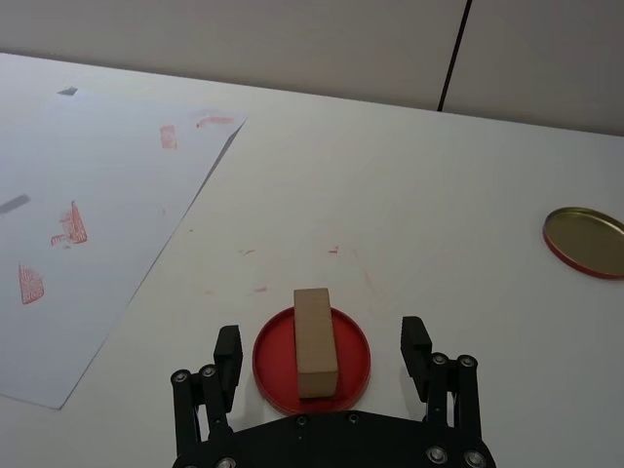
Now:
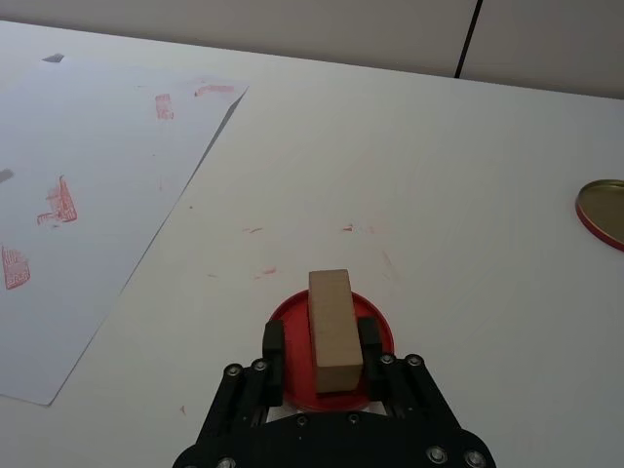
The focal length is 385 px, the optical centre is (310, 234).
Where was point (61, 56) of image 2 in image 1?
[75, 89]
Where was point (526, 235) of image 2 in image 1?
[497, 258]
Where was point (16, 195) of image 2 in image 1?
[32, 218]
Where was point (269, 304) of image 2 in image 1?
[260, 319]
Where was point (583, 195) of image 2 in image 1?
[549, 221]
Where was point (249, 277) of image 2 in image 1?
[242, 295]
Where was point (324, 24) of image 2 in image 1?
[317, 62]
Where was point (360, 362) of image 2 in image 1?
[335, 369]
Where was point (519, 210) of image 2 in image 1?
[491, 234]
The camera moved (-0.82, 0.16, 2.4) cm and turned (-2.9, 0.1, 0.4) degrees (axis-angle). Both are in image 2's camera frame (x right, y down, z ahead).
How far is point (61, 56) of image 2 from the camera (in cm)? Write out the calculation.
In image 1: (75, 89)
Lens distortion: small
Without the rotation = (75, 89) rotated by (2.9, -0.1, -0.4) degrees = (68, 68)
Shift in y = 68 - 56 = 12 px
Pixels from centre = 68 - 234 = -166 px
Depth = (focal length * move down - pixels from centre * move ahead) / shift = (385 * 0.16 - (-166) * 2.4) / 12 = (61.6 - (-398.4)) / 12 = 460 / 12 = 38.3 cm
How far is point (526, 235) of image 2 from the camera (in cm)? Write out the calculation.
In image 1: (497, 258)
Lens distortion: small
Without the rotation = (497, 258) rotated by (2.9, -0.1, -0.4) degrees = (496, 237)
Shift in x = 496 - 526 = -30 px
Pixels from centre = 496 - 310 = 186 px
Depth = (focal length * move right - pixels from centre * move ahead) / shift = (385 * (-0.82) - 186 * 2.4) / (-30) = (-315.7 - 446.4) / (-30) = -762.1 / (-30) = 25.4 cm
